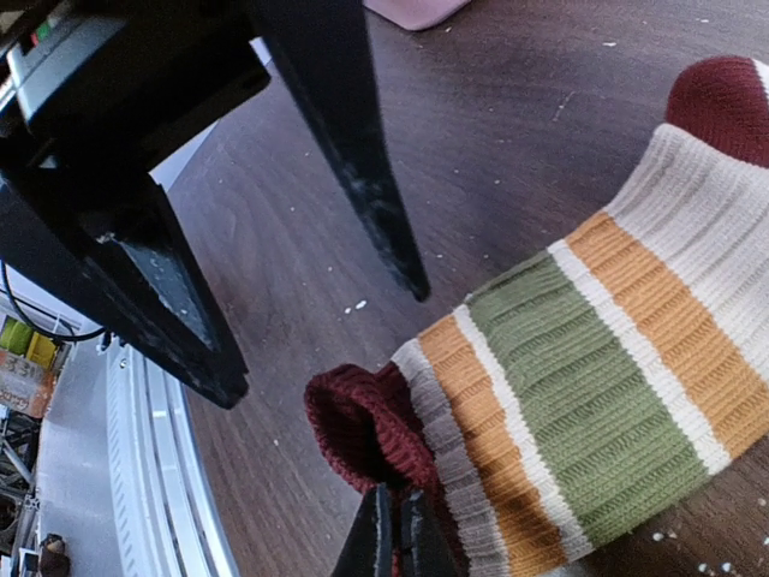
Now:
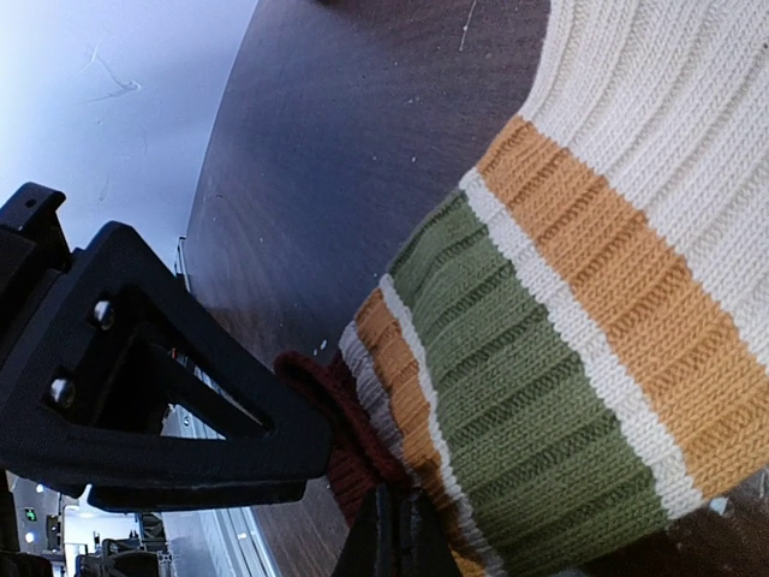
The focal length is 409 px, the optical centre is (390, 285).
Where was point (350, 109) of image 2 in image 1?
[435, 128]
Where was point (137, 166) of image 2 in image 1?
hidden
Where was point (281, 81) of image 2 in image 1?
hidden
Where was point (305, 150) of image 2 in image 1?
hidden
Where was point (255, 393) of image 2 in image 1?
moved
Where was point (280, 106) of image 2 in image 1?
hidden
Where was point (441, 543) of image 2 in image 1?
on the gripper
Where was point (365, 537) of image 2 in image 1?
on the gripper
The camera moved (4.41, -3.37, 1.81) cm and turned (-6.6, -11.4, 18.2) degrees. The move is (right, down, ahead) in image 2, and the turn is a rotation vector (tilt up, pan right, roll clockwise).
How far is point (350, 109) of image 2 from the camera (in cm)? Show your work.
Match in image 1: (435, 128)
Lens distortion: too large to triangulate
Depth ≈ 15.1 cm
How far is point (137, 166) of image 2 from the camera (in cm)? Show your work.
Match in image 1: hidden, so can't triangulate
Depth ≈ 51.9 cm
